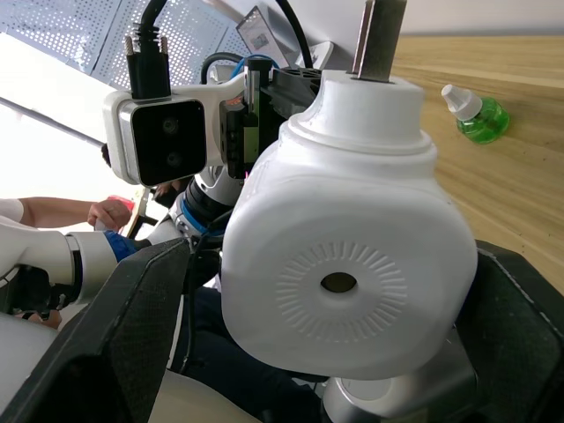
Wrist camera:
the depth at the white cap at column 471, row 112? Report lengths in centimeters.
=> About 36.6 centimeters.
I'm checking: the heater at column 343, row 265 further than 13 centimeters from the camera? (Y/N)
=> N.
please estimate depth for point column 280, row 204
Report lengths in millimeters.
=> About 71 millimeters.
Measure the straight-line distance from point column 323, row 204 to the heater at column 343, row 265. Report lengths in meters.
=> About 0.017 meters.
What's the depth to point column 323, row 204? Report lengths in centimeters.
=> About 7.0 centimeters.
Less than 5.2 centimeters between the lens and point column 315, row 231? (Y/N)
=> N.
